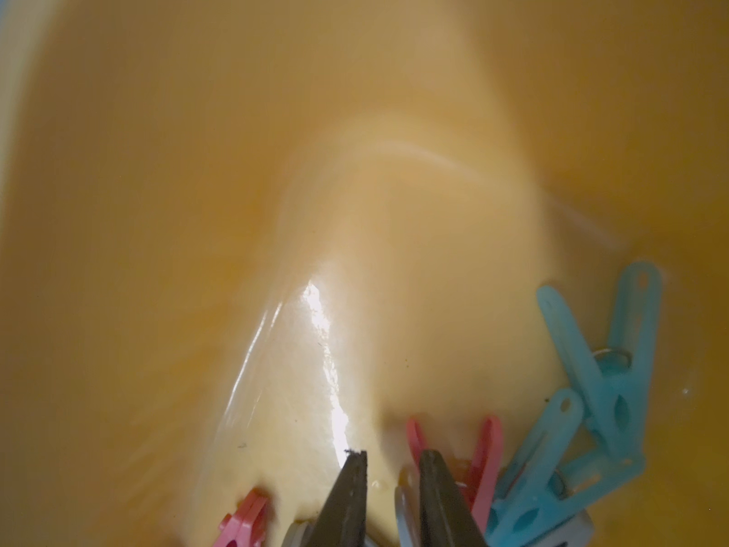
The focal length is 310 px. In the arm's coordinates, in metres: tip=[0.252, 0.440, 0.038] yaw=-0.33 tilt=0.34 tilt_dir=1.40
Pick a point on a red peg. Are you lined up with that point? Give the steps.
Red peg: at (486, 455)
Spot straight below the gripper: (396, 437)
Gap right in the image: about 0.031 m
Gap up in the image: about -0.002 m
Image right, in the arm's axes = (cos(yaw), sin(yaw)) = (cos(-0.33), sin(-0.33)) = (0.946, -0.324)
Image up, in the arm's axes = (-sin(yaw), cos(yaw)) = (0.324, 0.946)
Move = gap right * image right + gap up * image up = 0.031 * (0.946, -0.324) + (-0.002) * (0.324, 0.946) = (0.029, -0.012) m
Goal = tip + move = (0.252, 0.440) + (0.029, -0.012) = (0.281, 0.428) m
Distance to move = sqrt(0.029^2 + (-0.012)^2) = 0.031 m
Lined up (within 0.02 m)? 0.031 >= 0.02, so no
